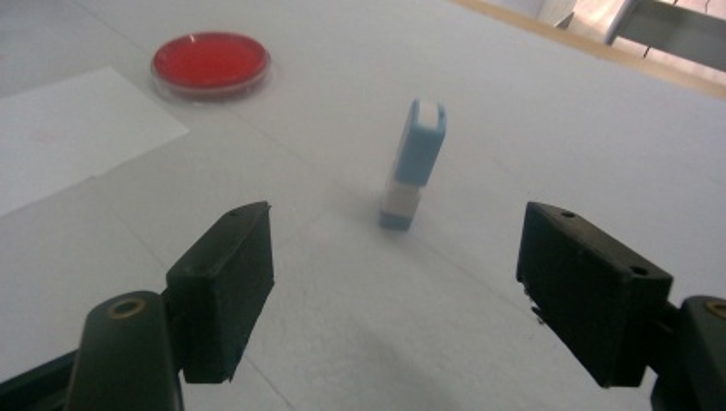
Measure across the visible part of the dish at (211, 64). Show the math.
True size ≈ 7.8 cm
Edge pixels: (151, 65), (269, 65)
Apparent size = 269 − 151 = 118 px
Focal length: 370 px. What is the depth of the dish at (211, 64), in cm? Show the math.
Distance = focal length × true size ÷ apparent size = 370 × 7.8 ÷ 118 = 24.5 cm
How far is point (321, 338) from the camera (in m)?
0.15
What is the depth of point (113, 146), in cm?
21.3
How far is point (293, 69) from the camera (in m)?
0.29
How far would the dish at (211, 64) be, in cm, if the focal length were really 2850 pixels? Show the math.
Distance = focal length × true size ÷ apparent size = 2850 × 7.8 ÷ 118 = 188.4 cm
